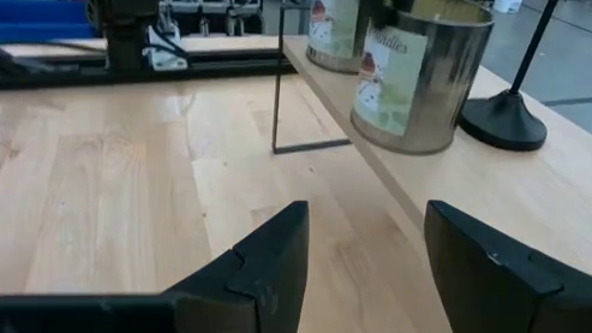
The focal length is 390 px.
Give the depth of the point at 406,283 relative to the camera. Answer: 35.0 centimetres
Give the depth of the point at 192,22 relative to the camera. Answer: 222.3 centimetres
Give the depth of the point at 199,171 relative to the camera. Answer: 45.7 centimetres
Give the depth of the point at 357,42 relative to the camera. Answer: 32.8 centimetres
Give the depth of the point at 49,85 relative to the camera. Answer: 57.9 centimetres
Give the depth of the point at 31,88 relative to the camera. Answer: 57.6 centimetres
